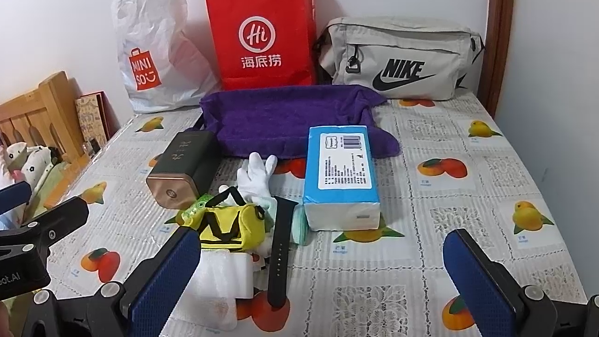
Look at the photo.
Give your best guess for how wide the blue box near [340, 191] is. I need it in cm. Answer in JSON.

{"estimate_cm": 8.7}

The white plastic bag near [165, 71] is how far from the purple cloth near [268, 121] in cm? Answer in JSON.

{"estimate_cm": 27.4}

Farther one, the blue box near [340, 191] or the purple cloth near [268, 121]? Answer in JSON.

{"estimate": "purple cloth"}

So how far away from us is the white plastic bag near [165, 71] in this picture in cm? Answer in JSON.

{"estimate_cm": 56.2}

